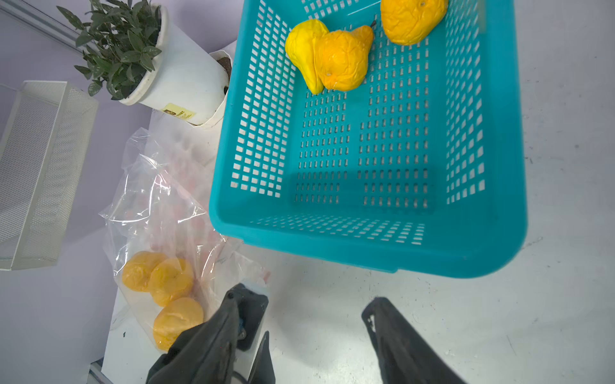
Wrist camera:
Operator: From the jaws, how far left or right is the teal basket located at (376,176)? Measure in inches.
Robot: 3.4in to the right
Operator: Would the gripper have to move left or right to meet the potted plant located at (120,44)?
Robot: left
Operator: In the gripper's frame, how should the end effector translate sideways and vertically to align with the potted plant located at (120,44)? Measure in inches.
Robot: 10.5in to the left and 4.8in up
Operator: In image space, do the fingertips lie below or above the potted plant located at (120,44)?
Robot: below
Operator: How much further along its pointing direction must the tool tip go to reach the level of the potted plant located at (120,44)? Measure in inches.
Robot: roughly 11.7in
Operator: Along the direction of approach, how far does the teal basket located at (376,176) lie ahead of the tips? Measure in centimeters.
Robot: roughly 17.7cm
